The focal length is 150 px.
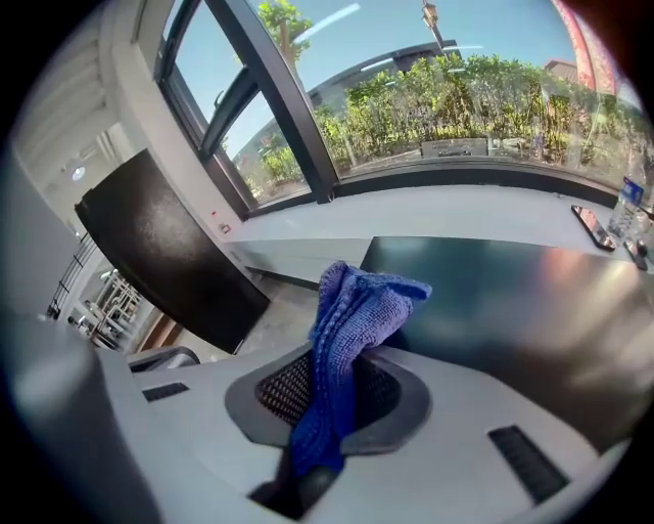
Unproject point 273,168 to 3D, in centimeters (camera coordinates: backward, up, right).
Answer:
(-80.6, 56.7, -34.4)

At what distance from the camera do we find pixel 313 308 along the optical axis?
2.654ft

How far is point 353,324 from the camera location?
8.5 cm

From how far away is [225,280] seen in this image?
28.34 inches

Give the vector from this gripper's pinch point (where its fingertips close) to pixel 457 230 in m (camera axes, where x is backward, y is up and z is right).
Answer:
(-0.168, 0.123, 0.278)

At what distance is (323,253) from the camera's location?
523 mm

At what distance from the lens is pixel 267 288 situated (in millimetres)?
1097

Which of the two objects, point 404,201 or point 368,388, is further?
point 404,201

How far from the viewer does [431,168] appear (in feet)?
1.347

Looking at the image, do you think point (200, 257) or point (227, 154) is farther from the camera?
point (227, 154)

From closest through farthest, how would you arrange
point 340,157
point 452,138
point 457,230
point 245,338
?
point 457,230 → point 452,138 → point 340,157 → point 245,338

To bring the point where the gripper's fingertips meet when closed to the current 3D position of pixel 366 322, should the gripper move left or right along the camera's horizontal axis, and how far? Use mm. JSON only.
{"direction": "right", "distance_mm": 27}

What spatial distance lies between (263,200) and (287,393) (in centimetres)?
125.6

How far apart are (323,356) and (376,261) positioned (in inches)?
4.81

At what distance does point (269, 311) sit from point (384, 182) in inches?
37.02

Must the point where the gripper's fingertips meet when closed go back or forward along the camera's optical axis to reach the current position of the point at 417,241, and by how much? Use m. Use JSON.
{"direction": "forward", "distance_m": 0.063}

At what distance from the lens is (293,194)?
0.824 m

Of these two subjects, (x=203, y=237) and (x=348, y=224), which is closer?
(x=348, y=224)

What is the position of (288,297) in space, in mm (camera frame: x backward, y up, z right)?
(-946, -214, -267)

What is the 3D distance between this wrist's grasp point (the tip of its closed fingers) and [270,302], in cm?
96.6

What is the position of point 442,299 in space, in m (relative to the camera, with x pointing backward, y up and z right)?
(-0.113, -0.030, 0.095)

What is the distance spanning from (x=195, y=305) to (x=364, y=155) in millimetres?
1036

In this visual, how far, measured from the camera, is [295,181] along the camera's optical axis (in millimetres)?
801

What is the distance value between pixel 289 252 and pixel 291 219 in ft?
0.552

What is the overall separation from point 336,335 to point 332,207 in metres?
0.584

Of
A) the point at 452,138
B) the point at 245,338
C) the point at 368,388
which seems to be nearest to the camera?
the point at 368,388

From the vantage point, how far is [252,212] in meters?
1.121
